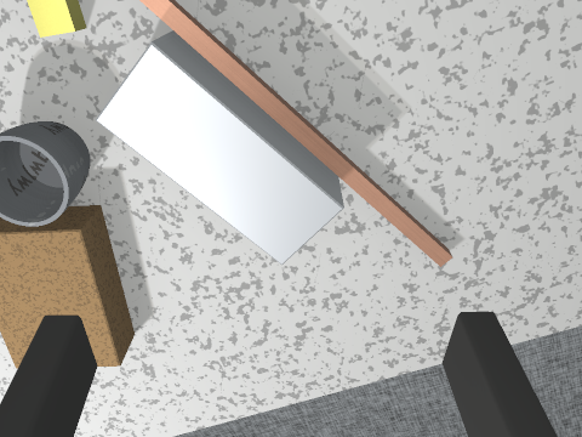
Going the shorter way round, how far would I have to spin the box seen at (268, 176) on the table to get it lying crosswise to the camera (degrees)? 42 degrees
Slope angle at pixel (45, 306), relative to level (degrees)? 0 degrees
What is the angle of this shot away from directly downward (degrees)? 28 degrees
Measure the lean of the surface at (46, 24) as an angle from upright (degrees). 90 degrees
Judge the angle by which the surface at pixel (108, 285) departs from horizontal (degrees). 90 degrees
